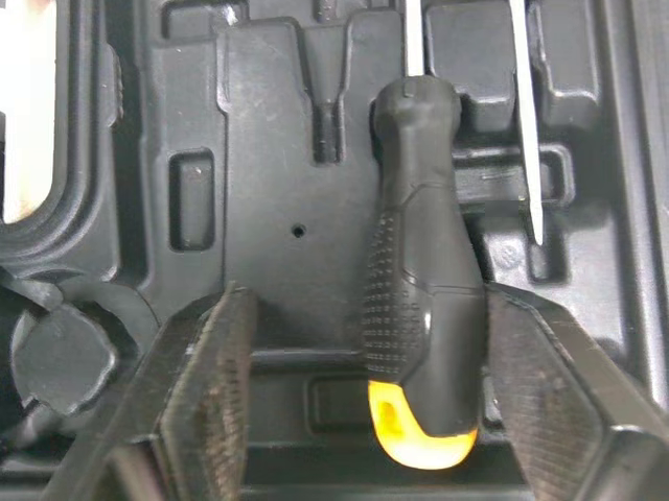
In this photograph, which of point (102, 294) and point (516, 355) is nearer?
point (516, 355)

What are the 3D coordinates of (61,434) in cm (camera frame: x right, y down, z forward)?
(-7.6, 5.1, 11.5)

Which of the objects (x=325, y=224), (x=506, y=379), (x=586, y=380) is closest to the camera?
(x=586, y=380)

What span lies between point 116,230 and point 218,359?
0.064 metres

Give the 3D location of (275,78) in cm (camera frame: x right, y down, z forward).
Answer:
(-1.5, -4.7, 11.0)

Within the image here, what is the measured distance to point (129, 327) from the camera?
4.60 inches

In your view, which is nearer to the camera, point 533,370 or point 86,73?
point 533,370

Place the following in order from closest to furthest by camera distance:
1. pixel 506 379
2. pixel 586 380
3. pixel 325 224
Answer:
1. pixel 586 380
2. pixel 506 379
3. pixel 325 224

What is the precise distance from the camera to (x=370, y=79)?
0.107 m

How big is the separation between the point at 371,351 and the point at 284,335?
0.077ft

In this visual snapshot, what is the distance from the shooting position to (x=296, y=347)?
0.102 m

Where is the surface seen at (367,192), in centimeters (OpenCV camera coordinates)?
(0.9, -1.5, 10.3)

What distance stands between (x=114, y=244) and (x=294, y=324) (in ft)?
0.174

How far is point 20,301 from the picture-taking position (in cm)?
12.0

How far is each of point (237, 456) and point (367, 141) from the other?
7.7 cm

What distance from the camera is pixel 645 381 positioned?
89 millimetres

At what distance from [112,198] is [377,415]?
0.289 ft

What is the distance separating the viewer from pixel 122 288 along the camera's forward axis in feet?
0.388

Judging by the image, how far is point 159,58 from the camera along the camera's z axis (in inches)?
4.89

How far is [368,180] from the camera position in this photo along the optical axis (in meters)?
0.104

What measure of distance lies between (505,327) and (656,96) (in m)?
0.064

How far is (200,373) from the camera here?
6.1 cm

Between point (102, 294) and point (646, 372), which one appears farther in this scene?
point (102, 294)
